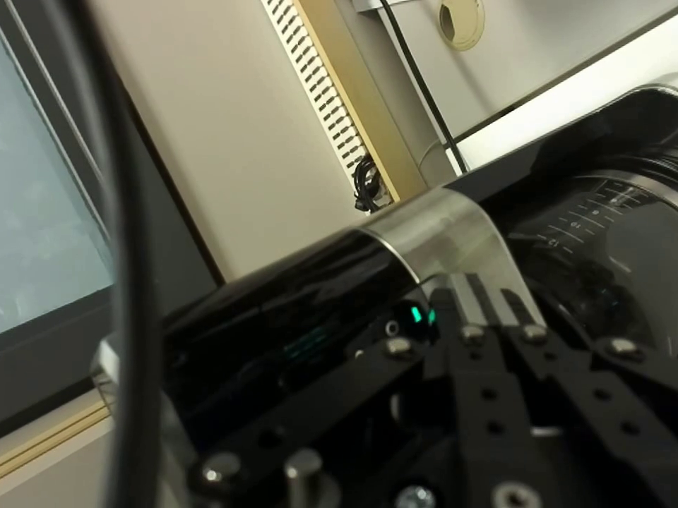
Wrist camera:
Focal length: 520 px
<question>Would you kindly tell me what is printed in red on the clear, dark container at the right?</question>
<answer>The markings on that container are pale or whitish, not red.</answer>
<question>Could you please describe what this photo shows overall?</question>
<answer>The photo is a tilted close-up of a glossy black appliance with a silver metallic band and a clear, dark container with printed markings on its right side. Dark gripper parts with metal screws fill the bottom of the view, and a blurry black cable runs down the left. Behind them are pale panels, a slotted white strip, a thin black cord and part of a dark-framed, greyish pane.</answer>
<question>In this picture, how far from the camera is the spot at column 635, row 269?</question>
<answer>around 25.2 cm</answer>
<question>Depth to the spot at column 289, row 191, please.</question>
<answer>around 63.3 cm</answer>
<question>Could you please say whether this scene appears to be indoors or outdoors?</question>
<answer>Indoors.</answer>
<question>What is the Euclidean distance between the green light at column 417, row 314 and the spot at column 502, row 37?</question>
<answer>around 50.7 cm</answer>
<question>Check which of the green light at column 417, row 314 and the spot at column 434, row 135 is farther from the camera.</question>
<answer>the spot at column 434, row 135</answer>
